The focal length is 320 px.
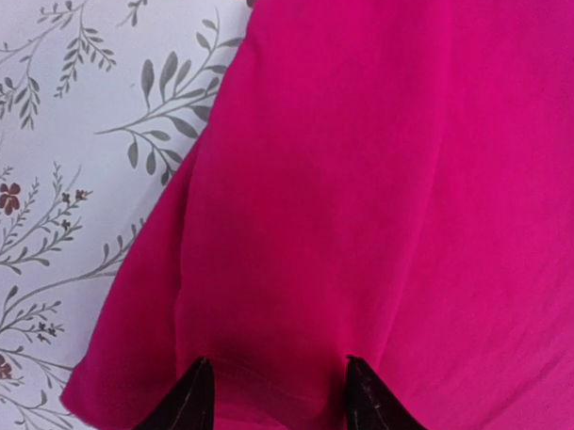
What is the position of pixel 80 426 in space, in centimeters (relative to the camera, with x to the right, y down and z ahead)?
(-10.0, 10.5, 11.1)

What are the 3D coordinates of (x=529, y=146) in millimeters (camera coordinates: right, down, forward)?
(106, -29, 111)

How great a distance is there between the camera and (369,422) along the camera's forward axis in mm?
69

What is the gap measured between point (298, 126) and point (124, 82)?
6.4 centimetres

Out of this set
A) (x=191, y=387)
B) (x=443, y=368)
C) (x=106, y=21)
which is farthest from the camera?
(x=443, y=368)

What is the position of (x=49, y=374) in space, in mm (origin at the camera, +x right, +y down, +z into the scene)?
(-109, 75, 107)

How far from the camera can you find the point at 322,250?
0.340 ft

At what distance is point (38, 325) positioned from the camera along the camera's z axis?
104mm

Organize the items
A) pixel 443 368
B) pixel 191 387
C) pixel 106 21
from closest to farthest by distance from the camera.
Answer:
1. pixel 191 387
2. pixel 106 21
3. pixel 443 368

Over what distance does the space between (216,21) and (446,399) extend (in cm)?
18.7

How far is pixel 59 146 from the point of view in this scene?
0.321ft

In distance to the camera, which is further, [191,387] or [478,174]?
[478,174]

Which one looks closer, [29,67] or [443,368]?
[29,67]

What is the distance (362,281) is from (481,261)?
5.4cm

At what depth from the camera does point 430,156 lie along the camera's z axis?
0.104m

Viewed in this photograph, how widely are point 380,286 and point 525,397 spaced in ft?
0.440

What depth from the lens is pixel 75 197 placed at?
0.101 metres

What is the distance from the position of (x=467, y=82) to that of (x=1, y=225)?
0.655ft

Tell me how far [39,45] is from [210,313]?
0.421ft

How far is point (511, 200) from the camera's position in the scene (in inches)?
4.43

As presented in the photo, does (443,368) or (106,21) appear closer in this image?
(106,21)

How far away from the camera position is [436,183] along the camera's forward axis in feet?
0.357

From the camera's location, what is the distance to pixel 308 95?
0.319ft
